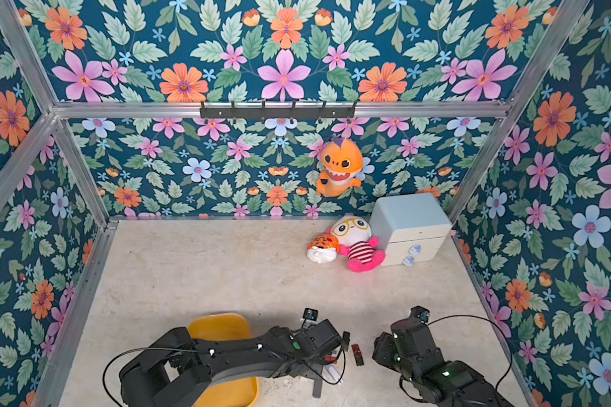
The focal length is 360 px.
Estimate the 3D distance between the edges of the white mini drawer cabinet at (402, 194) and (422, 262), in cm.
21.1
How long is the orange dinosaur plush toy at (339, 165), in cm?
17.3
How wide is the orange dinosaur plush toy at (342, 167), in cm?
10.6
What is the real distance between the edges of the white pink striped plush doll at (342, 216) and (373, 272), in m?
0.193
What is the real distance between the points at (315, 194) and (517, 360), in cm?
72.6
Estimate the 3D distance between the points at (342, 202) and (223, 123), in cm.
47.7
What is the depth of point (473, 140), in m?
1.042
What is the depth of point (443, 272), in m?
1.097
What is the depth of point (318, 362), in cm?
78.6
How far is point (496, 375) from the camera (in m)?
0.588
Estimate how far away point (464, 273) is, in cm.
110.1
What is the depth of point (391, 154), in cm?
108.1
